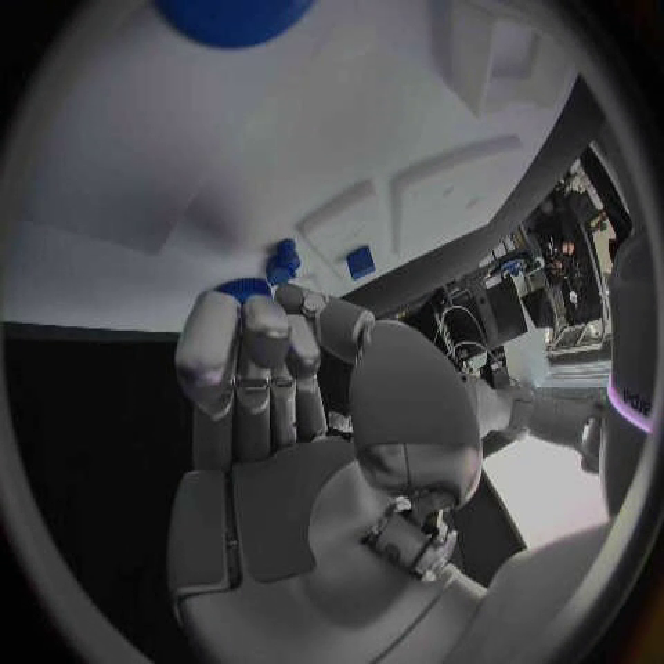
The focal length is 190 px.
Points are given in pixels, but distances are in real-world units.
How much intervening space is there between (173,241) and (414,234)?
0.659 ft

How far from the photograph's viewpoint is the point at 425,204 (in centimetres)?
12.3

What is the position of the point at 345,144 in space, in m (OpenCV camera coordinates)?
(0.009, -0.074, 0.074)

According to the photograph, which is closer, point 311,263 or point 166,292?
point 166,292

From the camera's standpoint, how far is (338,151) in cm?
7.7

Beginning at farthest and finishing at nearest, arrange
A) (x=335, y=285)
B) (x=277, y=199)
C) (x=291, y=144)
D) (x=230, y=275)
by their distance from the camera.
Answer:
1. (x=335, y=285)
2. (x=230, y=275)
3. (x=277, y=199)
4. (x=291, y=144)

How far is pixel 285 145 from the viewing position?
6.6cm

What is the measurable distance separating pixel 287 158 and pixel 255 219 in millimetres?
37

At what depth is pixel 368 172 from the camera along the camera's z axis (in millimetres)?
94

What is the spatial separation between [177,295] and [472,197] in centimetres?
26.3

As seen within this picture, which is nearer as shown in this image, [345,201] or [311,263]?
[345,201]

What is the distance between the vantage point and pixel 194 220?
77 mm

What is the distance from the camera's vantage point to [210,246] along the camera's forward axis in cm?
9.9

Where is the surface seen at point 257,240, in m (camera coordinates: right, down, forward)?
(-0.046, -0.049, 0.113)

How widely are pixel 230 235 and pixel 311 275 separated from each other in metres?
0.095

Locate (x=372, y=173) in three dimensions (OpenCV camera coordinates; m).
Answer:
(0.027, -0.076, 0.095)

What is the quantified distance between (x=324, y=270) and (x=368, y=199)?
87 millimetres

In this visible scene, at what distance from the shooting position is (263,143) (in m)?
0.060

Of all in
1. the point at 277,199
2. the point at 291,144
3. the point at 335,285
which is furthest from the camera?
the point at 335,285

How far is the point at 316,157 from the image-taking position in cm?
7.6

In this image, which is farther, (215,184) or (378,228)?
(378,228)

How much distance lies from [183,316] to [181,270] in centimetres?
6.6

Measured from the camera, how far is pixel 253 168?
0.227ft
